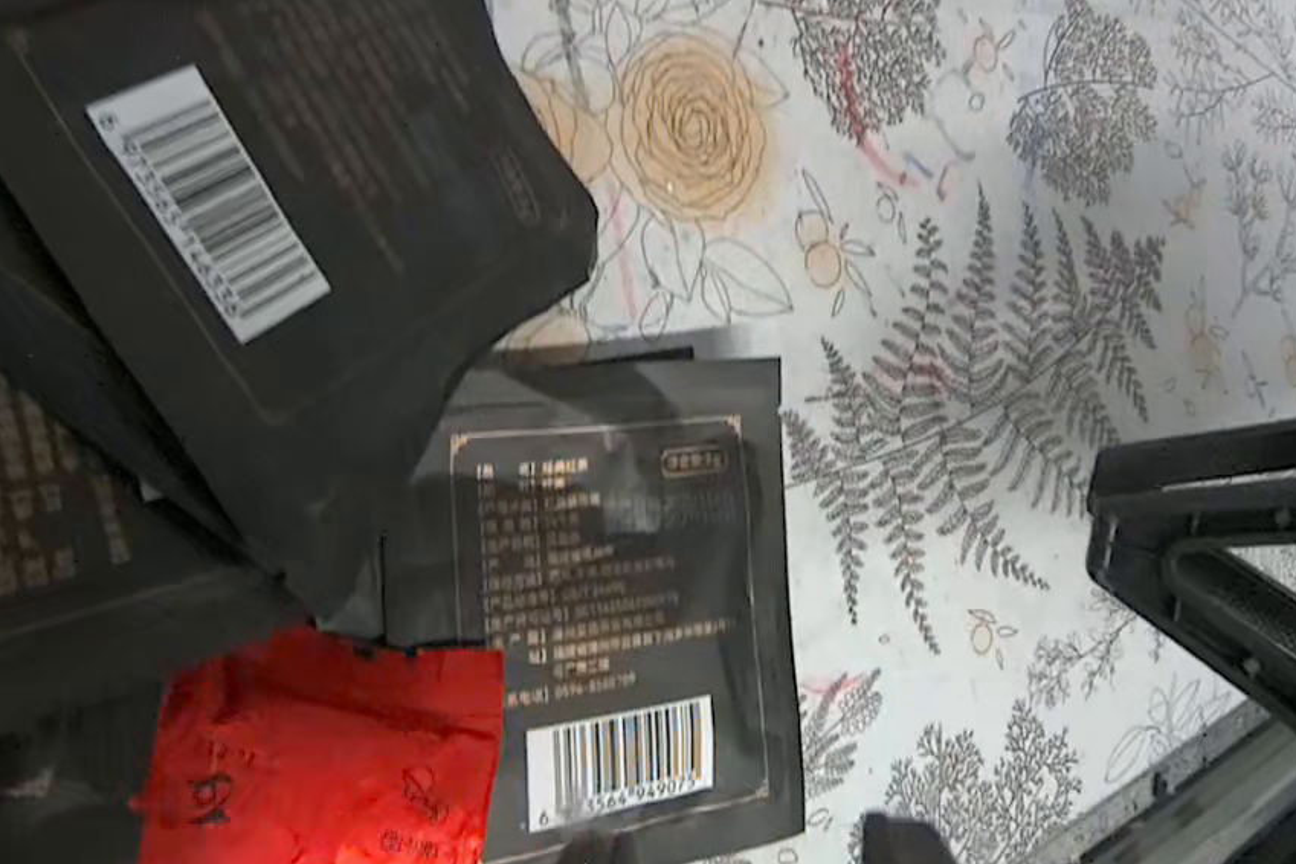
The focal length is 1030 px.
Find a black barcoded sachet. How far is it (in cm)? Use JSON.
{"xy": [235, 98], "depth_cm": 15.4}
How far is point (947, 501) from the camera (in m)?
0.259
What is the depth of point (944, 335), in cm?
26.3
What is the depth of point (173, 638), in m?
0.135
